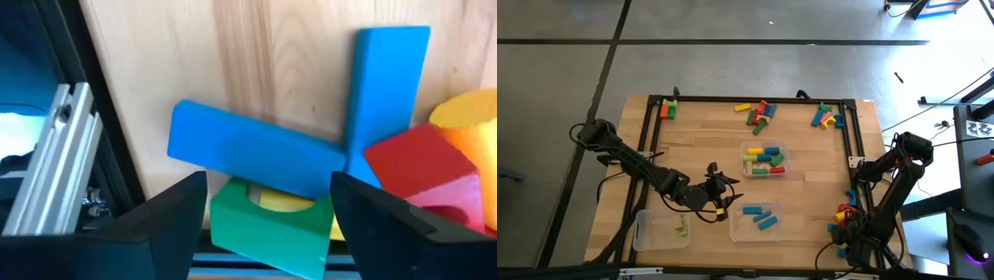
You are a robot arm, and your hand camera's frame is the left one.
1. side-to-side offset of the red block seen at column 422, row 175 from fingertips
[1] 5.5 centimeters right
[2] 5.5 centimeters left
[1]
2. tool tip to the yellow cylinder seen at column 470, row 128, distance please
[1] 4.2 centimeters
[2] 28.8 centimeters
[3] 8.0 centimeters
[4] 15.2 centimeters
[3]
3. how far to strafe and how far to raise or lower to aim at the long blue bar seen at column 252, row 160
0.8 centimeters left / 0.1 centimeters up
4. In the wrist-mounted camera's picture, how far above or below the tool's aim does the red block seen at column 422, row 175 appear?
1.0 centimeters up
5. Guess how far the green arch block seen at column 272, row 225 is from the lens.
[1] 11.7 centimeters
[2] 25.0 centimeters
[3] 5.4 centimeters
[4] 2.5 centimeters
[1]
